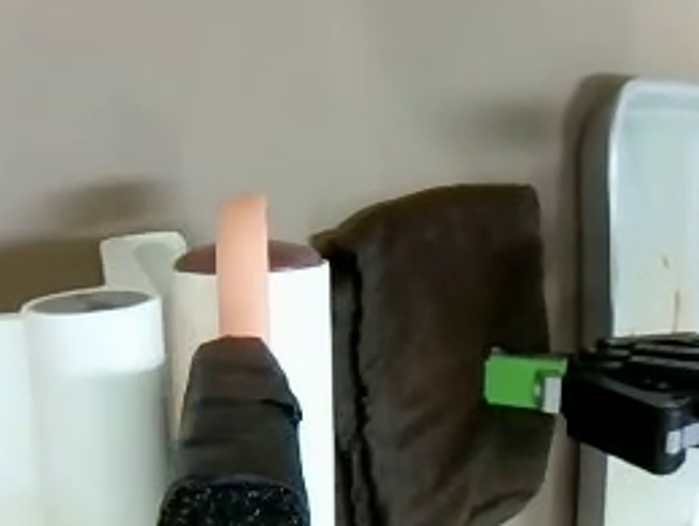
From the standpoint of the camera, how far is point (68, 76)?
25.7 cm

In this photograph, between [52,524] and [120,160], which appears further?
[120,160]

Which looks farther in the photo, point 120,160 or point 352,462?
point 352,462

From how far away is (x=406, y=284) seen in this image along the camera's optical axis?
1.232 feet

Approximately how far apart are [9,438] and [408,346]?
21.8 centimetres

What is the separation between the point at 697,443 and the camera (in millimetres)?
371

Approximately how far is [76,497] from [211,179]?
15.1cm

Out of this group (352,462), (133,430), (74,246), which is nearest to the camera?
(133,430)

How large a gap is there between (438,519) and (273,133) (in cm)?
18.2

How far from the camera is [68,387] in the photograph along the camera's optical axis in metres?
0.164

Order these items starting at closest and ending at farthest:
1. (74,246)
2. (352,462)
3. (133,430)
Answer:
(133,430) < (74,246) < (352,462)

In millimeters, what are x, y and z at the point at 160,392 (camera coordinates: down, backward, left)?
(23, -171, 33)

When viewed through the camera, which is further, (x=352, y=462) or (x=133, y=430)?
(x=352, y=462)

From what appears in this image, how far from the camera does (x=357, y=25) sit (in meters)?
0.359

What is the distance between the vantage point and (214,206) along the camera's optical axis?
303 mm

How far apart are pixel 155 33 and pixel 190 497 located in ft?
0.644

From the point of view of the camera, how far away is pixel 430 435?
395 mm

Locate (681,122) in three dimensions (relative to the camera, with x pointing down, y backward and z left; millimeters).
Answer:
(-97, -653, -232)

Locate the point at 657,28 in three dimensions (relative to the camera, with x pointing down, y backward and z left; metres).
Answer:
(-0.154, -0.619, -0.207)

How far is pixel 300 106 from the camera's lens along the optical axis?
1.099ft

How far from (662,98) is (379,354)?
1.021 feet

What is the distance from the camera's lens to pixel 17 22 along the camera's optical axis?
0.794ft

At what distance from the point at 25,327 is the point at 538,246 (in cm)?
32.8
